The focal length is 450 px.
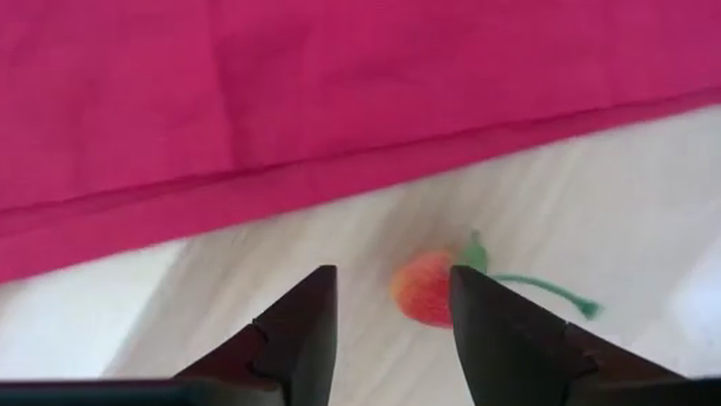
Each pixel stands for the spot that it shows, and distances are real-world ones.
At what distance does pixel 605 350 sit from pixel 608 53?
0.342ft

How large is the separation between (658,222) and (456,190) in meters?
0.069

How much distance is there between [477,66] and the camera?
0.133 m

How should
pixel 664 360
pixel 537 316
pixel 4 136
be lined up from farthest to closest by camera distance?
pixel 664 360
pixel 4 136
pixel 537 316

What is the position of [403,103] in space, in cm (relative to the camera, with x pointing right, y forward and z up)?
(1.3, 13.3, 2.9)

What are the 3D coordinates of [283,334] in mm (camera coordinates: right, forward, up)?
(-12, 70, -21)

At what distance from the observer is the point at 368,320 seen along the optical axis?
14.6 centimetres

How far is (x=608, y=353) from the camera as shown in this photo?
63 millimetres

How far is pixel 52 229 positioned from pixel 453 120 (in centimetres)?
12.4

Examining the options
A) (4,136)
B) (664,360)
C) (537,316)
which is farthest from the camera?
(664,360)

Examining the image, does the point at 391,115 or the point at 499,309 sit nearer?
the point at 499,309

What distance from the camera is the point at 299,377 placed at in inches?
2.55

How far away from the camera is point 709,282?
0.497 ft

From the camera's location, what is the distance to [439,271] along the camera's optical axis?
14.1cm

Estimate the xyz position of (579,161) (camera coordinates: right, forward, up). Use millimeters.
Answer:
(69, 143, 13)

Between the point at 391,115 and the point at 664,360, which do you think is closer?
the point at 391,115

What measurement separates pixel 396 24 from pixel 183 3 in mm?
60

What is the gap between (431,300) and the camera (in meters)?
0.141

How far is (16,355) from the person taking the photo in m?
0.141

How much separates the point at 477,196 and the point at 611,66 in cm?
5.5

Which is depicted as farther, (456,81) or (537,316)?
(456,81)

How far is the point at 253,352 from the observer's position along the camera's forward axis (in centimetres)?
6.4

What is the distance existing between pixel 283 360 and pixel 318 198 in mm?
78
